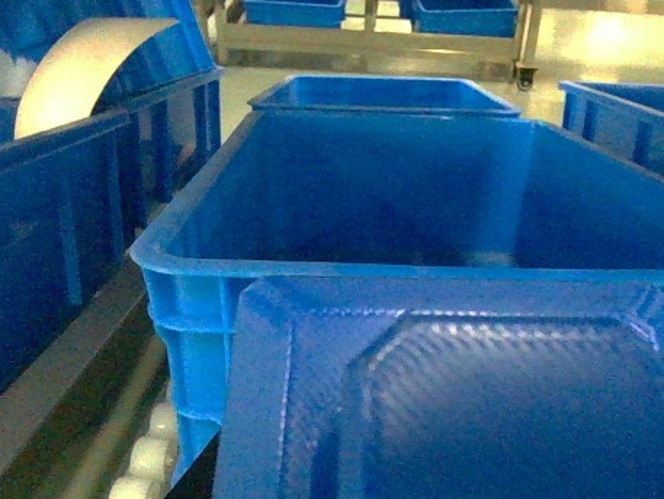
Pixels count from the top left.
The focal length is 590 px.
Prompt: If I'm looking through this camera, how far away is the deep blue crate @ (186,264)?
a) 11 cm b) 24 cm
Response: b)

Prompt: If I'm looking through this camera, how far away is the point at (70,56)?
a) 59 cm b) 111 cm c) 31 cm d) 17 cm
Response: a)

Prompt: If I'm looking through this camera, how far away is the point at (109,249)?
a) 124 cm b) 252 cm c) 61 cm
Response: c)

Prompt: If I'm looking through this camera, how far away is the point at (76,53)?
a) 59 cm b) 33 cm
Response: a)

